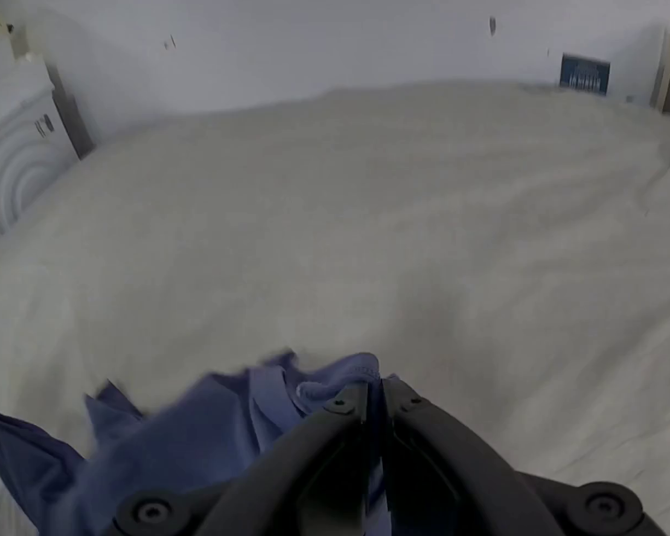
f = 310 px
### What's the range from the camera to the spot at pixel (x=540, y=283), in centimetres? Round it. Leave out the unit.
24

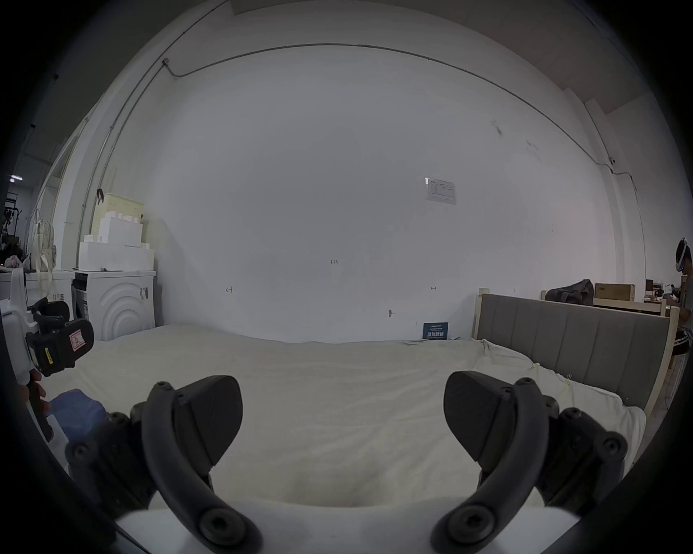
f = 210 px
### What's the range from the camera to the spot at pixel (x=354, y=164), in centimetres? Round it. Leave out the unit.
116

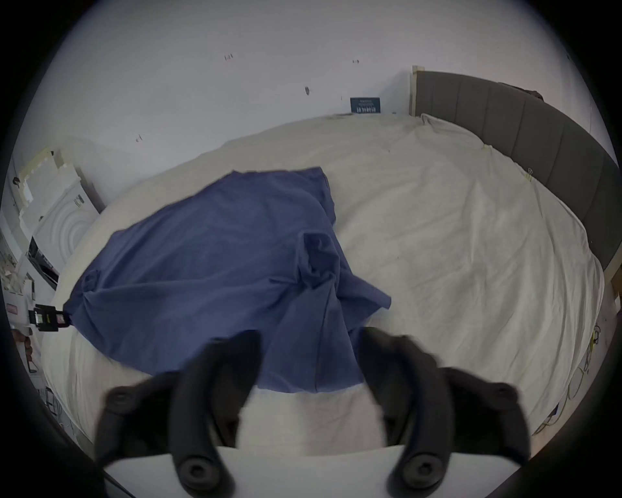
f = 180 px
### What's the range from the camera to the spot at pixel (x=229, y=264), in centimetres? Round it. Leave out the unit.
24

